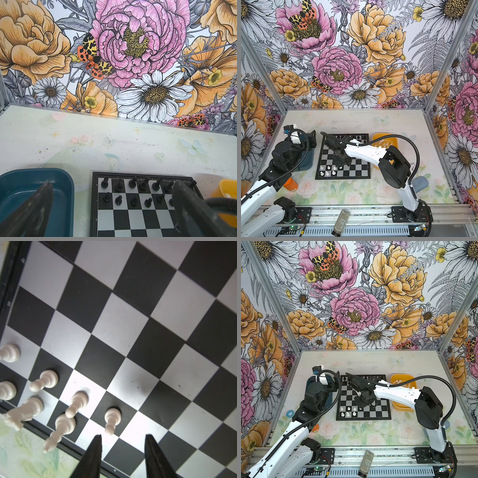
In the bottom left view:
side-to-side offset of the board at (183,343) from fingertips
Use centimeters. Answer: right by 5.2 centimeters
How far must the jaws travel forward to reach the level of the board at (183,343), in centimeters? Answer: 4.4 centimeters
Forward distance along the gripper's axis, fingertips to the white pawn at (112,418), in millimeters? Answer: 26 millimeters
